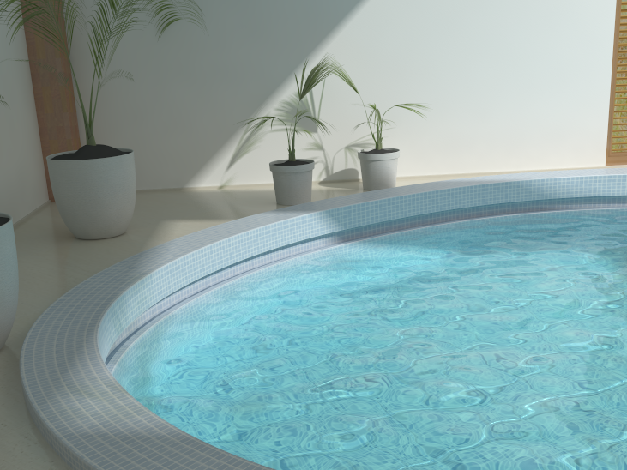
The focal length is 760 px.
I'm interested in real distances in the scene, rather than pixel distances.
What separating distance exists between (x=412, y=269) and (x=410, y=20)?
305cm

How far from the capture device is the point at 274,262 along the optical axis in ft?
19.8

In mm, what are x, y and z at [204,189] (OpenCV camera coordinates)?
(-1124, -472, 7883)

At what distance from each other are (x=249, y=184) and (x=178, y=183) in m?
0.72

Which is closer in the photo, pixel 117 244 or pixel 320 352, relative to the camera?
pixel 320 352

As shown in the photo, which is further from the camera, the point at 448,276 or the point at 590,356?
the point at 448,276

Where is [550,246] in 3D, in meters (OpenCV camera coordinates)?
(1.91, 0.09, 6.14)

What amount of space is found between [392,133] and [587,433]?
499cm

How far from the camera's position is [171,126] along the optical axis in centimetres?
773

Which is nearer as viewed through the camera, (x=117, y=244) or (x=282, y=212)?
(x=117, y=244)

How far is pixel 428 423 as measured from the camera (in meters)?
3.39

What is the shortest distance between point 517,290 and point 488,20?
3.54m

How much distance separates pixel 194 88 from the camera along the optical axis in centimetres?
765

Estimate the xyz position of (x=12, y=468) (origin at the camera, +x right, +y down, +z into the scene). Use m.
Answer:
(-1.07, 0.83, 2.67)

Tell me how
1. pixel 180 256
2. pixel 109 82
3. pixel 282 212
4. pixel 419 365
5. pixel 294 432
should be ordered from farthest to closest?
pixel 109 82
pixel 282 212
pixel 180 256
pixel 419 365
pixel 294 432

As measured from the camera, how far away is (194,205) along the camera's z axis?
23.3ft

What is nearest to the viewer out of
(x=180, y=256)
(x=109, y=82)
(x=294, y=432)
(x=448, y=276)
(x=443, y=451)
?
(x=443, y=451)

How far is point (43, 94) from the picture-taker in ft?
23.9

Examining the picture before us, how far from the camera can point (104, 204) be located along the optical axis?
5.79 m

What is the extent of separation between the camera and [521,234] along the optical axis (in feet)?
21.5

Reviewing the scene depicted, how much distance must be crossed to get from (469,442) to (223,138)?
5181 mm

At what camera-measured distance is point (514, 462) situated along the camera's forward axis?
3.04 metres

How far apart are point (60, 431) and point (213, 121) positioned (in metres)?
5.32
